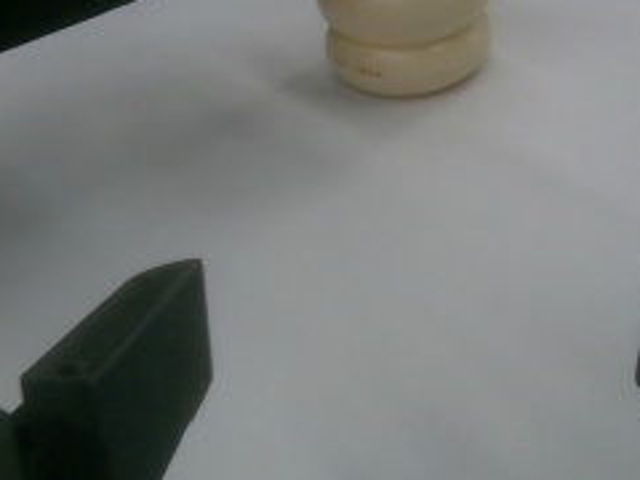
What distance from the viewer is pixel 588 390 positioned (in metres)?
0.19

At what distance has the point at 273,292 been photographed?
25.3 cm

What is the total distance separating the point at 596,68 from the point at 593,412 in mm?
233

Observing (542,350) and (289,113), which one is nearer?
(542,350)

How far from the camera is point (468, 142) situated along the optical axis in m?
0.31

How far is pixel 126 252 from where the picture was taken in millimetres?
288

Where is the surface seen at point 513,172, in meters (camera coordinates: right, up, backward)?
(0.097, 0.034, -0.283)

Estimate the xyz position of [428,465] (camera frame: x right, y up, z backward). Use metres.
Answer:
(0.036, -0.074, -0.187)

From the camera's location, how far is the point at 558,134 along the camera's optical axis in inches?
11.74

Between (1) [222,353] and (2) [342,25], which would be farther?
(2) [342,25]

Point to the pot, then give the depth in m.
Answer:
(409,12), 0.303 m

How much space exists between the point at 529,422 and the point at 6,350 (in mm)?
214

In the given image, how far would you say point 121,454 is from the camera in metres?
0.07

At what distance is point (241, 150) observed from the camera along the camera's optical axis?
1.094 feet

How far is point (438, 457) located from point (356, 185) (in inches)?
5.84

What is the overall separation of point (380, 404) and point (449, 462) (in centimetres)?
3.2

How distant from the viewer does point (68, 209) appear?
0.32 meters

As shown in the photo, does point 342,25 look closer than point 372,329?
No
